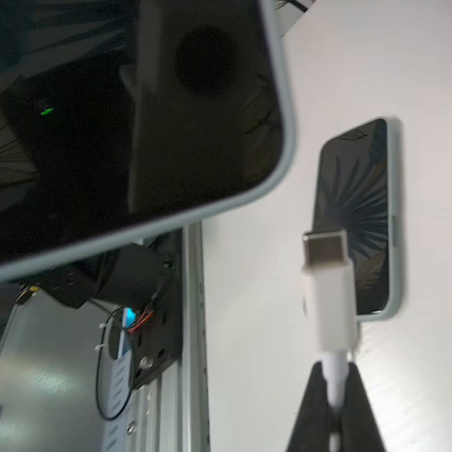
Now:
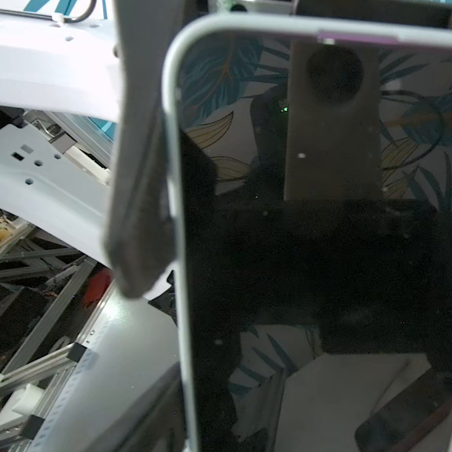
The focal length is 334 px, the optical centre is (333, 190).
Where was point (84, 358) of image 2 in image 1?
out of view
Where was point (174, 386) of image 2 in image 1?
on the gripper
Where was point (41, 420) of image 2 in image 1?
out of view
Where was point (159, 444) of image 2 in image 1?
on the gripper
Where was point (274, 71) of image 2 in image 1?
moved
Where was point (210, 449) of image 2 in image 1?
moved
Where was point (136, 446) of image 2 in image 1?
on the gripper
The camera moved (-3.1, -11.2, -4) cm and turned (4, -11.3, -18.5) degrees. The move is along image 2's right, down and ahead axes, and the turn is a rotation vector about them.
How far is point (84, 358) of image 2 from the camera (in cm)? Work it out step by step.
In image 1: out of view, so can't triangulate
Depth by eye: about 67.1 cm
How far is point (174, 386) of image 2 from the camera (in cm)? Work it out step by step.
In image 1: it moves with the camera, so can't triangulate
Depth by eye: about 7.9 cm
